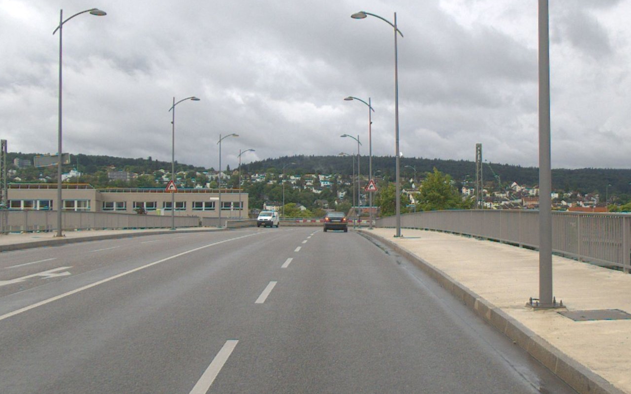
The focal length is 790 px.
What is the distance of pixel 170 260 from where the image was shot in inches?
735

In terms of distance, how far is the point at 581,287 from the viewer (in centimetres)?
1199

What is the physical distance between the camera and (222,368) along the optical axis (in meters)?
7.50

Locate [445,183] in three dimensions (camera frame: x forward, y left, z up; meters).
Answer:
(78.21, -12.90, 1.27)

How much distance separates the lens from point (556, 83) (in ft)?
32.0

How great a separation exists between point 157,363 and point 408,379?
242cm

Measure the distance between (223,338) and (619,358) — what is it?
422 cm

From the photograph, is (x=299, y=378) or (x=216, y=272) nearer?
(x=299, y=378)

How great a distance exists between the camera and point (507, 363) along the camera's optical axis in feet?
25.8

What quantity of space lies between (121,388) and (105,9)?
90.0ft

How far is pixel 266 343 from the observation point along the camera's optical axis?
28.5ft

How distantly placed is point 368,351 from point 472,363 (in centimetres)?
113

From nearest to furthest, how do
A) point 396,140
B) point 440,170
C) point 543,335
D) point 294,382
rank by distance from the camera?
point 294,382 < point 543,335 < point 396,140 < point 440,170

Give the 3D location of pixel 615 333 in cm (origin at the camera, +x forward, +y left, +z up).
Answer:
(830, -318, -138)

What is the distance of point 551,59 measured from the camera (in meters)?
9.77

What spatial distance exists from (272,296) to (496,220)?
1350cm

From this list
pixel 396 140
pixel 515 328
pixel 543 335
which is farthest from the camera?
pixel 396 140

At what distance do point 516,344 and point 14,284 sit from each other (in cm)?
917

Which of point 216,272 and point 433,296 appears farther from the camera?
point 216,272

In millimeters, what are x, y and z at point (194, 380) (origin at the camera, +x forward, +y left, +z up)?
(7012, 1055, -1529)

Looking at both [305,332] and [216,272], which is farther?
[216,272]

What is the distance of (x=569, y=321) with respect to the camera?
928 centimetres

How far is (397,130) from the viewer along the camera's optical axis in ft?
103
